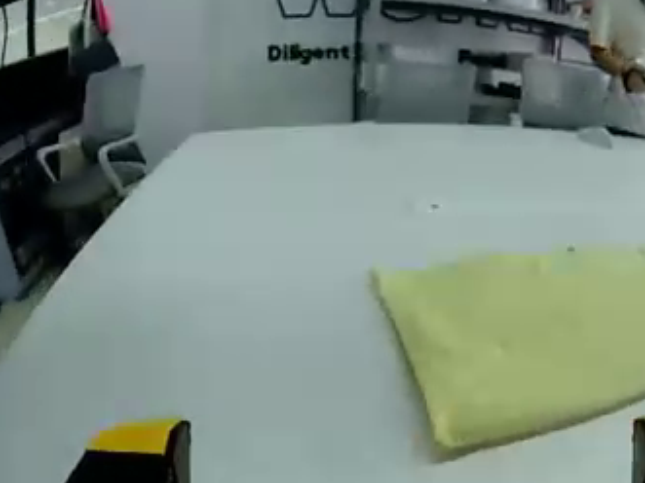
In camera coordinates, pixel x=445, y=110 has a depth of 1937 mm.
In camera coordinates, pixel x=472, y=6 has a depth of 1869 mm.
In camera coordinates, pixel x=610, y=213 has a depth of 524 mm.
In camera coordinates, pixel x=365, y=334 has a depth of 327 mm.
In camera coordinates, pixel x=464, y=242 has a depth of 458 mm.
In camera coordinates, pixel x=517, y=371 has a depth of 264 mm.
As the crow flies, pixel x=610, y=213 to pixel x=117, y=193 is 1846 mm.
